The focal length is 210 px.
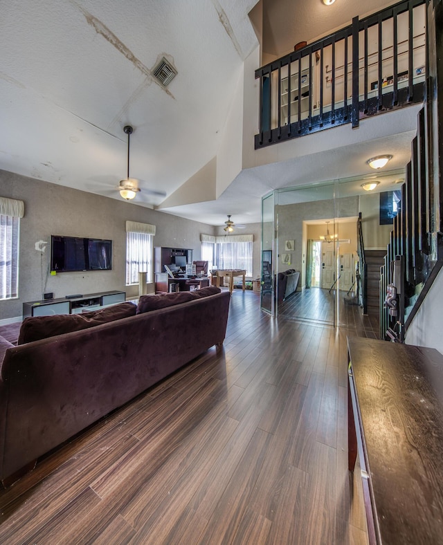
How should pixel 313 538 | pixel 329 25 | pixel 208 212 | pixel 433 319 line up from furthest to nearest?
pixel 208 212 > pixel 329 25 > pixel 433 319 > pixel 313 538

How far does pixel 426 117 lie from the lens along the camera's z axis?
1125mm

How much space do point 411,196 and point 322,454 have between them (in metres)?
1.91

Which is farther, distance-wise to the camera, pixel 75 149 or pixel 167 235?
pixel 167 235

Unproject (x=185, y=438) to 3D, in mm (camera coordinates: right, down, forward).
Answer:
(-245, 1139, 1438)

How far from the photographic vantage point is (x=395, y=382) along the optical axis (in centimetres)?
85

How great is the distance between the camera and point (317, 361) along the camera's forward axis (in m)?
2.51

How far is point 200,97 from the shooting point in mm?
3332

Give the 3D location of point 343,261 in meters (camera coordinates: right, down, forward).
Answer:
(2.97, -0.26, 5.08)

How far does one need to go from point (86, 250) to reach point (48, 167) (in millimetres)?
1669

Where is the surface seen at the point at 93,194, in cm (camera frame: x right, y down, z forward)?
(-293, -180, 480)

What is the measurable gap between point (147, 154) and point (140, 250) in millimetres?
2685

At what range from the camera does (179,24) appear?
95.0 inches

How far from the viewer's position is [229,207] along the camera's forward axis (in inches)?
229

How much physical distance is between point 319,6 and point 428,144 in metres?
4.04

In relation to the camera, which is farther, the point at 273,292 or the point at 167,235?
the point at 167,235

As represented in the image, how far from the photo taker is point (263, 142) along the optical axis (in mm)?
2936

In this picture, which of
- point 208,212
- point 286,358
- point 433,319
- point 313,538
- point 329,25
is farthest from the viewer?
point 208,212

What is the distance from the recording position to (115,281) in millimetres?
5316

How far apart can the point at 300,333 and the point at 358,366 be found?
8.77 feet

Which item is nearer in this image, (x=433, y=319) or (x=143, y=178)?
(x=433, y=319)

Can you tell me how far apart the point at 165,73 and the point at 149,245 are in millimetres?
4125

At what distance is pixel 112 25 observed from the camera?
2.25 meters
